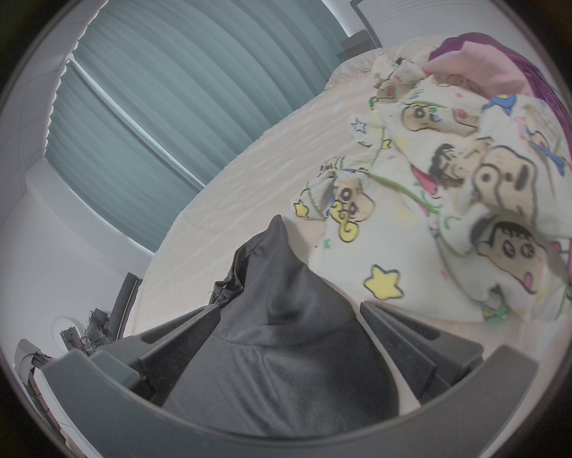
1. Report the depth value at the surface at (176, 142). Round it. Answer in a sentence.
The depth of the surface at (176, 142) is 1.05 m.
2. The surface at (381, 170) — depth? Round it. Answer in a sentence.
From the lens, the surface at (381, 170) is about 0.10 m away.
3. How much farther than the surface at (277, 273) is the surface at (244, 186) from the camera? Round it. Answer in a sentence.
Seen from the camera, the surface at (244, 186) lies further off than the surface at (277, 273) by about 0.28 m.
